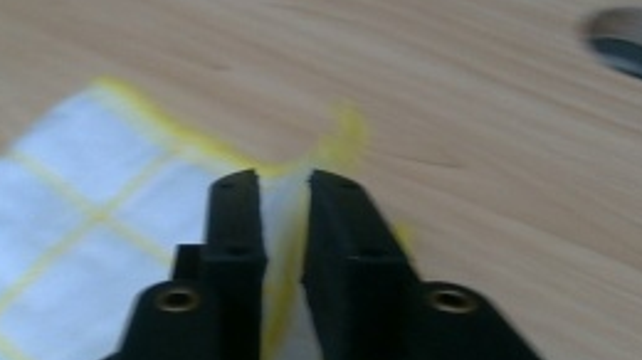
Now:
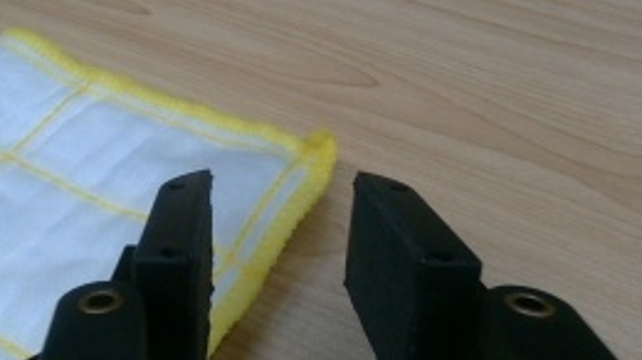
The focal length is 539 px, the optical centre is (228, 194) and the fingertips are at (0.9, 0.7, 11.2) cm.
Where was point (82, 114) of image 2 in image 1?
[174, 176]
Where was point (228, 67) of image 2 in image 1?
[311, 135]
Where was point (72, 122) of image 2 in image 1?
[165, 184]
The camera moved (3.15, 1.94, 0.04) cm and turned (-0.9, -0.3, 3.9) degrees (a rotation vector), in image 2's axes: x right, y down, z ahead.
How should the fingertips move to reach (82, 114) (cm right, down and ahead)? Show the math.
Match in image 1: (174, 176)
Lens distortion: small
Without the rotation = (174, 176) rotated by (0.9, 0.3, -3.9) degrees = (175, 171)
Shift in x = 175 - 82 = 93 px
Pixels from centre = 175 - 228 = -53 px
Depth = (focal length · move right - pixels from centre · move ahead) / shift = (539 · 3.15 - (-53) · 0.04) / 93 = (1697.85 - (-2.12)) / 93 = 1699.97 / 93 = 18.3 cm
Right of the camera = (x - centre x) · depth / focal length = (82 - 228) · 18.3 / 539 = -5.0 cm
Down from the camera = (y - centre y) · depth / focal length = (114 - 194) · 18.3 / 539 = -2.7 cm
From the fingertips = (right, down, depth) - fingertips = (-5.0, -2.7, 18.3) - (0.9, 0.7, 11.2) = (-5.9, -3.4, 7.1) cm
Would closing now pinch that exact spot? no
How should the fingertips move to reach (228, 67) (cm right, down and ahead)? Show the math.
Match in image 1: (311, 135)
Lens distortion: small
Without the rotation = (311, 135) rotated by (0.9, 0.3, -3.9) degrees = (310, 121)
Shift in x = 310 - 228 = 82 px
Pixels from centre = 310 - 228 = 82 px
Depth = (focal length · move right - pixels from centre · move ahead) / shift = (539 · 3.15 - 82 · 0.04) / 82 = (1697.85 - 3.28) / 82 = 1694.57 / 82 = 20.7 cm
Right of the camera = (x - centre x) · depth / focal length = (228 - 228) · 20.7 / 539 = 0.0 cm
Down from the camera = (y - centre y) · depth / focal length = (67 - 194) · 20.7 / 539 = -4.9 cm
From the fingertips = (right, down, depth) - fingertips = (0.0, -4.9, 20.7) - (0.9, 0.7, 11.2) = (-0.9, -5.6, 9.5) cm
Would closing now pinch that exact spot? no
